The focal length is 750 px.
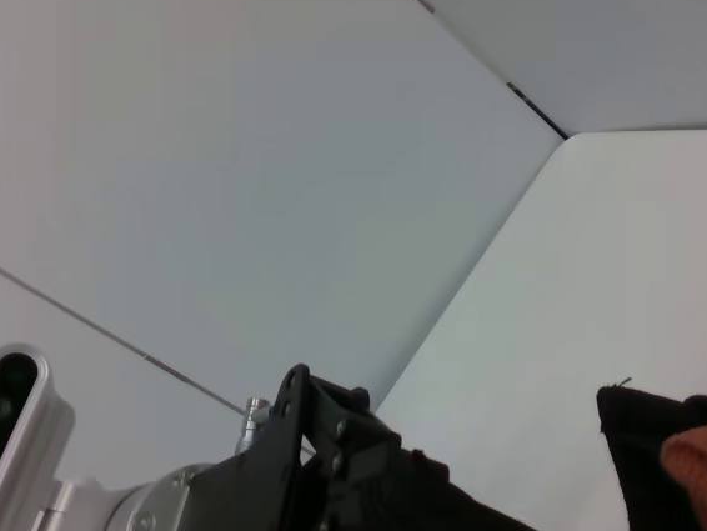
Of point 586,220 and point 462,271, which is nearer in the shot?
point 586,220

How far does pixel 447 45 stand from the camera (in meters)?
0.727

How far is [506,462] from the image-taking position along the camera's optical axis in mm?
533

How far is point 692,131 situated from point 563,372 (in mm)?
219

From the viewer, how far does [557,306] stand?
1.939 ft

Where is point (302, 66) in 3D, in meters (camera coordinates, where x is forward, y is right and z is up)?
(0.682, -0.045, 0.179)

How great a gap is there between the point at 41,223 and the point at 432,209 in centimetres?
35.5

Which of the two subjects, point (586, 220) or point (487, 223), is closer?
point (586, 220)

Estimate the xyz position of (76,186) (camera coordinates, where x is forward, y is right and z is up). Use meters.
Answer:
(0.631, -0.228, 0.065)

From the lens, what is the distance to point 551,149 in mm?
782

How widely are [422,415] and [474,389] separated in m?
0.062

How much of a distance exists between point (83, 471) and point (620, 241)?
49.1 cm

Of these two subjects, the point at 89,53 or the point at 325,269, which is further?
the point at 325,269

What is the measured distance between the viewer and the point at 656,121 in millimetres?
629

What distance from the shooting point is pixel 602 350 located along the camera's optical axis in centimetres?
52.1

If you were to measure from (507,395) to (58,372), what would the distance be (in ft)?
1.229

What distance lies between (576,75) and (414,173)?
0.571ft

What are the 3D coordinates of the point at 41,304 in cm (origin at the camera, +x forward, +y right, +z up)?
(63.6, -25.8, -3.2)

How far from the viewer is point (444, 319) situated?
2.371ft

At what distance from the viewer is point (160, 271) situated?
66.6 centimetres

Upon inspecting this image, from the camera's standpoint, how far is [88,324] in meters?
0.653
